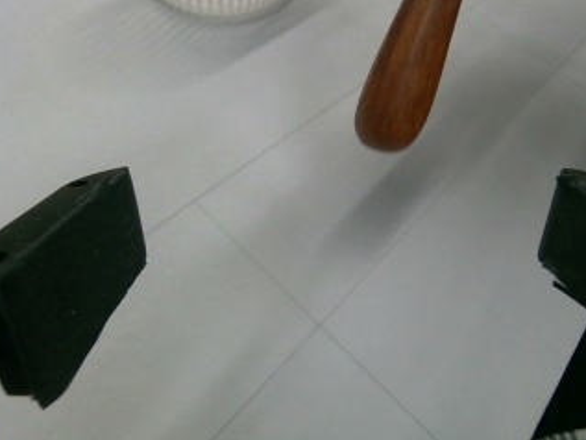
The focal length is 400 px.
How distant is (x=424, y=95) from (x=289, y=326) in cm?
12.0

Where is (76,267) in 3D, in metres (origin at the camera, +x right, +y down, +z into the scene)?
(-0.036, 0.008, 0.070)

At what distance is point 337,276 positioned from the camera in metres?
0.21

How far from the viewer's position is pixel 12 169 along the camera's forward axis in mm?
212

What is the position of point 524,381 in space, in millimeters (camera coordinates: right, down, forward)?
(117, 82, 196)

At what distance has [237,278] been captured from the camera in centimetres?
20.1

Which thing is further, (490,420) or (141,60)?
(141,60)

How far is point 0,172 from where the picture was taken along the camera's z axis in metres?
0.21

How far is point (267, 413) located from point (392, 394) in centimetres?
5.9

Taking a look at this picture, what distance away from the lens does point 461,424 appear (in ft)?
0.60

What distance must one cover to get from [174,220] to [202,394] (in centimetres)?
8.6

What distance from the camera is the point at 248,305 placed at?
0.640 ft

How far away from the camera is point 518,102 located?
298 millimetres

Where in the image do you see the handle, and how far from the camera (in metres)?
(405, 76), 0.155 metres

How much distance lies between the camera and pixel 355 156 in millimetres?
249

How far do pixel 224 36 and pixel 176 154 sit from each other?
0.350 feet

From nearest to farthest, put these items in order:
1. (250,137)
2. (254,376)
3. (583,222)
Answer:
(583,222), (254,376), (250,137)

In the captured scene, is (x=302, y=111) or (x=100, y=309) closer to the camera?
(x=100, y=309)
